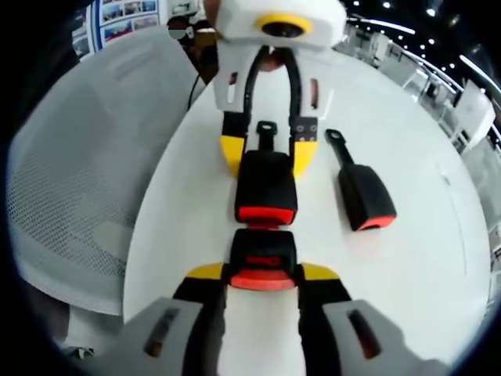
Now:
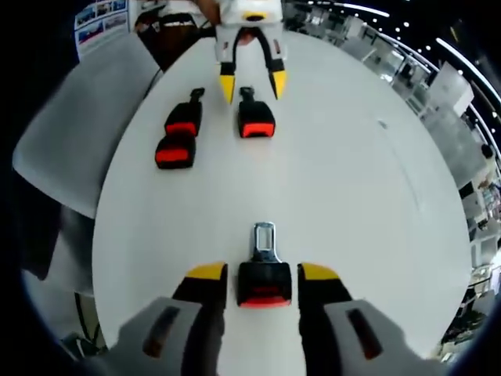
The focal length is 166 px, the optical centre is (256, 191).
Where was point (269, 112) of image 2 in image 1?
[386, 194]
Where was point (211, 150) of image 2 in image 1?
[312, 251]
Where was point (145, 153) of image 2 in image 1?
[194, 239]
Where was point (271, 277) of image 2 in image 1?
moved
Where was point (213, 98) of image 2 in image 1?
hidden
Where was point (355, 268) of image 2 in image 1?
out of view
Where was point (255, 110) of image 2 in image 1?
[371, 188]
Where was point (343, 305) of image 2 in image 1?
on the gripper
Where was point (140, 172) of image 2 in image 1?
hidden
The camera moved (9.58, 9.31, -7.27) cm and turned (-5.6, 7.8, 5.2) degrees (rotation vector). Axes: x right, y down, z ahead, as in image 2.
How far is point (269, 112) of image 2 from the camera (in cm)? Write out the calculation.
Match in image 1: (386, 194)
Lens distortion: too large to triangulate
Depth: about 22.3 cm
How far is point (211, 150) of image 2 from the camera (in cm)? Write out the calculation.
Match in image 1: (312, 251)
Lens distortion: too large to triangulate
Depth: about 21.8 cm
